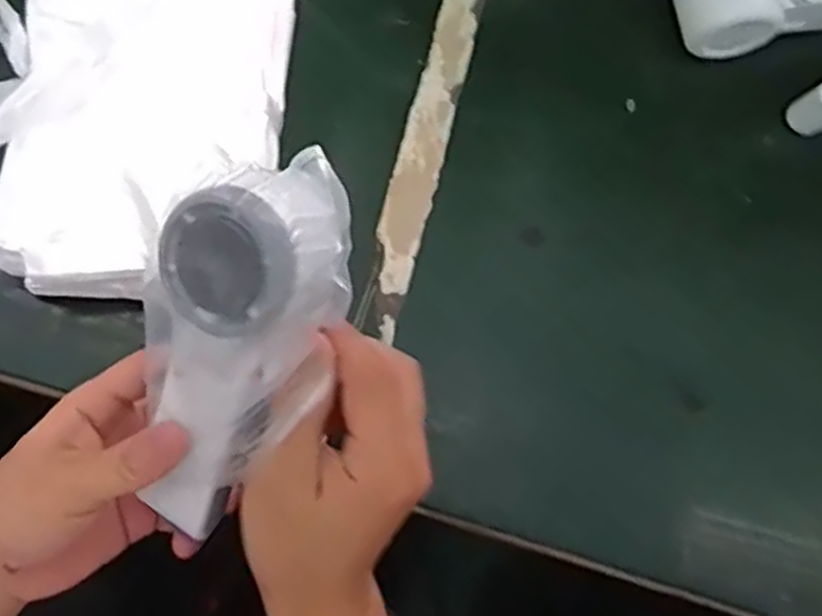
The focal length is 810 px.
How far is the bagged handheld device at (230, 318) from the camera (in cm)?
33.0
